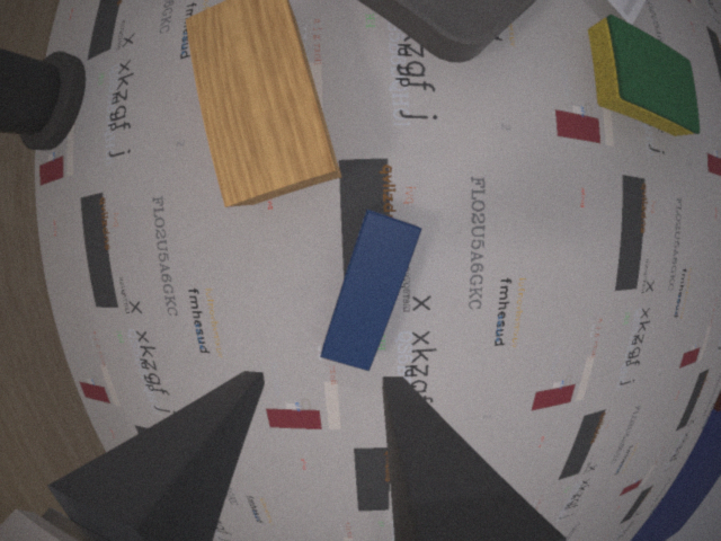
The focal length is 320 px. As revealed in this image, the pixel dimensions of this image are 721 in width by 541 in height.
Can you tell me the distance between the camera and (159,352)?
21.7 centimetres

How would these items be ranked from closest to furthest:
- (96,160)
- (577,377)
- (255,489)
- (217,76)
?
(217,76) → (96,160) → (577,377) → (255,489)

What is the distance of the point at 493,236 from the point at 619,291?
13.0 centimetres

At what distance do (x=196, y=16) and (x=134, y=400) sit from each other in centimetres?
30.3

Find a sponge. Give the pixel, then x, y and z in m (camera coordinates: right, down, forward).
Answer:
(643, 78), at (0.201, -0.136, 0.137)

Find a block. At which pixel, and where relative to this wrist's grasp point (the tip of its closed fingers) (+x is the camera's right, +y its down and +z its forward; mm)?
(370, 290), offset (18, -25, 81)

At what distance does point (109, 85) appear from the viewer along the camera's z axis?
0.17 metres

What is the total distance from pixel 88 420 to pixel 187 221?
471 mm

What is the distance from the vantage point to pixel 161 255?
0.655 ft

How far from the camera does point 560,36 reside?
162 millimetres

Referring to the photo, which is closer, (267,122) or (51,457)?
(267,122)

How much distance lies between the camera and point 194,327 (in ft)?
0.69

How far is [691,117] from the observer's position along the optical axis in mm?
140

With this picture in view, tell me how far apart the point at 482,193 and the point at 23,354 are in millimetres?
564

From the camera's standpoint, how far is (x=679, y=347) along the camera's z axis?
0.718ft

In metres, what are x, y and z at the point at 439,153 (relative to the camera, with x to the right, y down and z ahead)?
(0.049, -0.071, 0.185)

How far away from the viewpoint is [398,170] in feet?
0.62

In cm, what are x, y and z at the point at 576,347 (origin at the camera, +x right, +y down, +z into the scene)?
(17.3, 6.2, 21.5)
